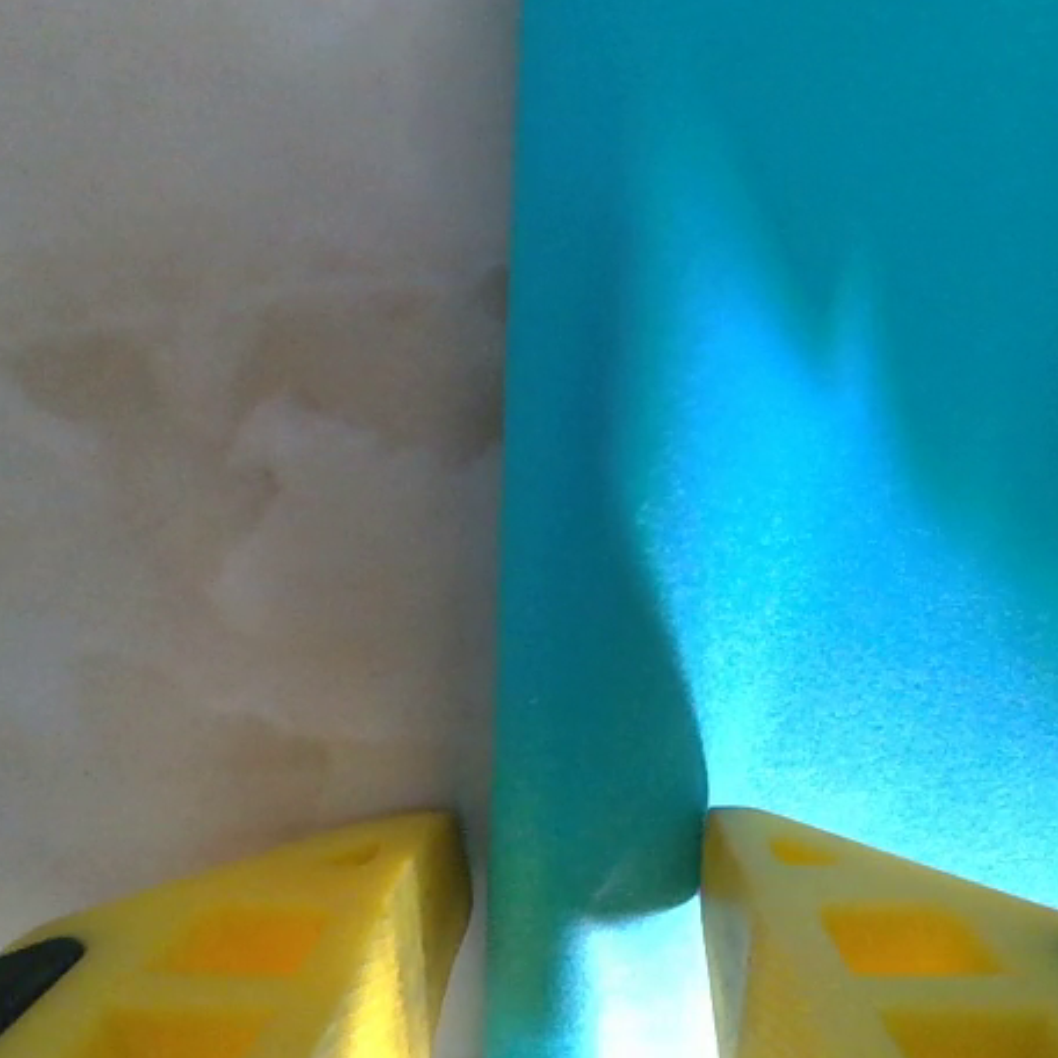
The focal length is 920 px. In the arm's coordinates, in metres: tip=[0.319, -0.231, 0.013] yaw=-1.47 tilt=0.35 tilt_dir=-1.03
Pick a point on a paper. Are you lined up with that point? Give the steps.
Paper: pixel (882, 416)
Spot straight below the gripper: (572, 849)
Gap right in the picture ~ 0.030 m
Gap up in the picture ~ 0.043 m
Picture right, in the arm's axes = (cos(yaw), sin(yaw)) = (cos(-1.47), sin(-1.47)) = (0.101, -0.995)
Picture up, in the arm's axes = (-sin(yaw), cos(yaw)) = (0.995, 0.101)
Move = gap right * picture right + gap up * picture up = 0.030 * (0.101, -0.995) + 0.043 * (0.995, 0.101) = (0.046, -0.026) m
Goal = tip + move = (0.319, -0.231) + (0.046, -0.026) = (0.365, -0.257) m
Length of the move = sqrt(0.046**2 + (-0.026)**2) = 0.053 m
Lined up (within 0.02 m)? 0.053 >= 0.02, so no
